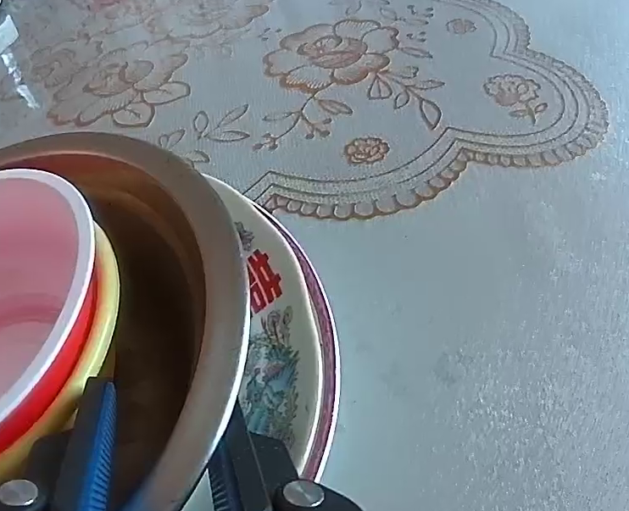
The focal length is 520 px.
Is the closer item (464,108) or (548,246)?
(548,246)

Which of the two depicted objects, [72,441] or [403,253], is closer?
[72,441]

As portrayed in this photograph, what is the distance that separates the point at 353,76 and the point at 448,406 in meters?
0.202

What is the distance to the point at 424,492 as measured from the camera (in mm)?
148

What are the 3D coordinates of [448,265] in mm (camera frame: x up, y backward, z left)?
(-4, -202, -53)

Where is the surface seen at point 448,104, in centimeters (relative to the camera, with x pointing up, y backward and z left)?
(7.8, -26.7, -7.5)

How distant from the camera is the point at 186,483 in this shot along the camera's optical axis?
95 mm

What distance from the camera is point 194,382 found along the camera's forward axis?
108 millimetres

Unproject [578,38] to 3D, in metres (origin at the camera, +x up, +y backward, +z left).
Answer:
(0.136, -0.294, -0.186)

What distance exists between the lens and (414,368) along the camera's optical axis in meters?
0.177

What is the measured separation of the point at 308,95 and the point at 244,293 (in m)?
0.200

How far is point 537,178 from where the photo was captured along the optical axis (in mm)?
224

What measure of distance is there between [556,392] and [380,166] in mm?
130

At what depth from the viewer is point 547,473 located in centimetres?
14.5

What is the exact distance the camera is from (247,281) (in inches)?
4.80

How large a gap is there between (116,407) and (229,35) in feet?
1.044

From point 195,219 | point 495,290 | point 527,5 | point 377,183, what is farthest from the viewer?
point 527,5

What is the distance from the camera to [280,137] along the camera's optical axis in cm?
27.0

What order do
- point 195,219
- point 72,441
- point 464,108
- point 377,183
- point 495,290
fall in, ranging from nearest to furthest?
point 72,441
point 195,219
point 495,290
point 377,183
point 464,108

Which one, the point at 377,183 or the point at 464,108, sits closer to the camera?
the point at 377,183

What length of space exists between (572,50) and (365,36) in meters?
0.140

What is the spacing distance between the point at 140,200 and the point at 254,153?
122 mm

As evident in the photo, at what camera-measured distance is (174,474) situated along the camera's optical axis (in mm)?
96
